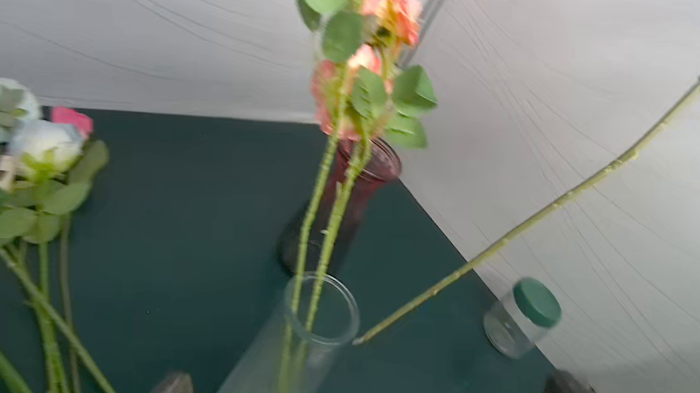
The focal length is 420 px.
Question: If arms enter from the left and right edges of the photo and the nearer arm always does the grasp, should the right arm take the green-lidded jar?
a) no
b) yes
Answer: b) yes

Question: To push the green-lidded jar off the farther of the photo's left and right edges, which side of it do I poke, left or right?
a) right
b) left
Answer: a) right

